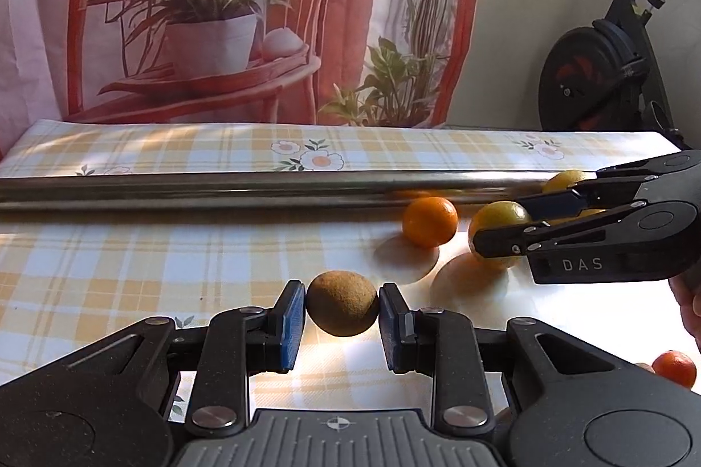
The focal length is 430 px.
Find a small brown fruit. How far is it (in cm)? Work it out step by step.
Pixel: (342, 302)
Edges: (341, 270), (341, 336)
Size in the image = 336 - 270 = 66 px
True size ≈ 2.3 cm
Depth = focal length * true size / size in the image = 430 * 2.3 / 66 = 15.0 cm
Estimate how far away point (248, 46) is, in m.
0.585
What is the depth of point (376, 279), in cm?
26.8
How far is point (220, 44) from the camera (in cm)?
55.0
